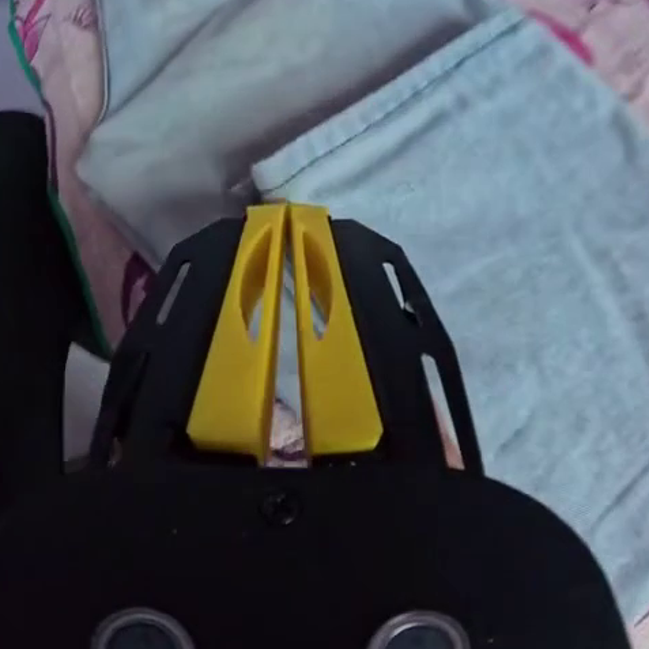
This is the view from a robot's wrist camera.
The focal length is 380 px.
Tell me the distance from the viewpoint to pixel (112, 67). (Unit: mm) Format: JSON -> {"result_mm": 182}
Tell me the distance from the viewpoint to pixel (587, 159). (Unit: mm) Format: JSON -> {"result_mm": 167}
Tell me the distance from the viewpoint to pixel (124, 140). (Unit: mm) Format: JSON -> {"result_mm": 181}
Tell me the distance from the viewpoint to pixel (402, 176). (Unit: mm) Format: JSON -> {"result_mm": 174}
